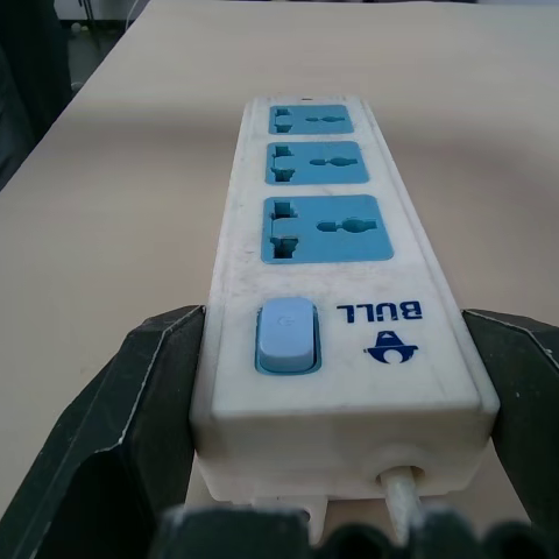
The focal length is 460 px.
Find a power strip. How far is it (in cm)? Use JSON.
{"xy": [327, 234], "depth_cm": 11.7}
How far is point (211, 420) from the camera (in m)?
0.076
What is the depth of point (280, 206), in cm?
13.1
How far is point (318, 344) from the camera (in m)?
0.086
